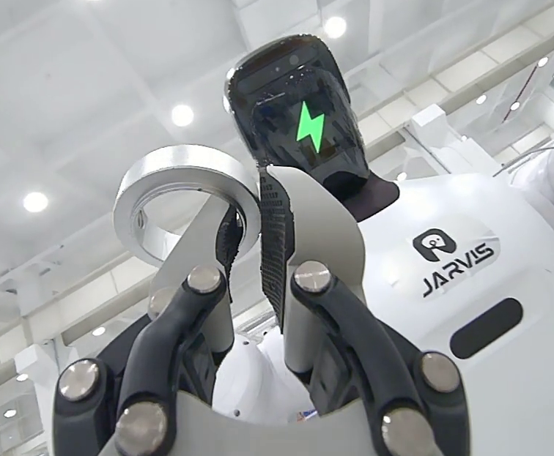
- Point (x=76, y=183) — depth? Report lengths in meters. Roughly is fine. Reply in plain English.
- Point (x=76, y=183) sits about 3.7 metres away.
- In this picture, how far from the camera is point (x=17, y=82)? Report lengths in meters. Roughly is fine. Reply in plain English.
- Its depth is about 2.6 metres.
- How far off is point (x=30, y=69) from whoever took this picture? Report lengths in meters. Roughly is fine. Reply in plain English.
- Point (x=30, y=69) sits about 2.6 metres away.
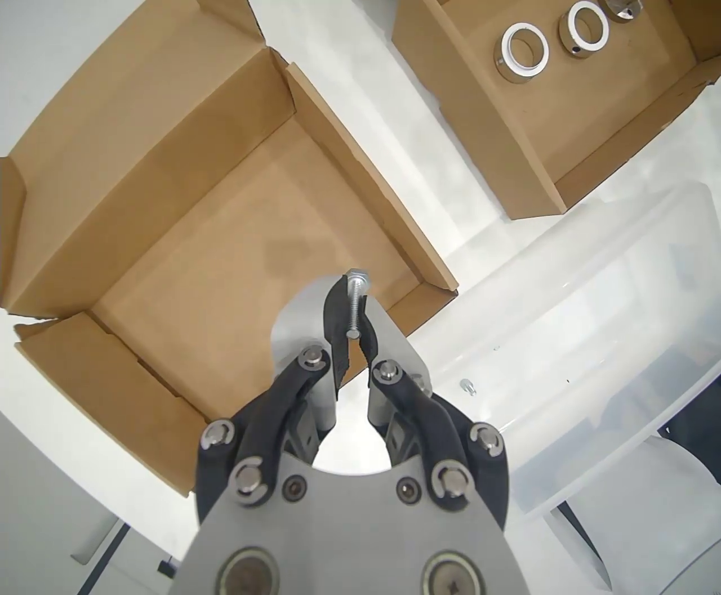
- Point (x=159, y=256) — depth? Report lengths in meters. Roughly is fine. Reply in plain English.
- Point (x=159, y=256) sits about 0.3 metres away.
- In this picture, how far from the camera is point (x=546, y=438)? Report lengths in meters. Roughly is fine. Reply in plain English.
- Its depth is about 0.3 metres.
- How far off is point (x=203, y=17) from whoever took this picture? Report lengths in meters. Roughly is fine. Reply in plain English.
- Point (x=203, y=17) sits about 0.2 metres away.
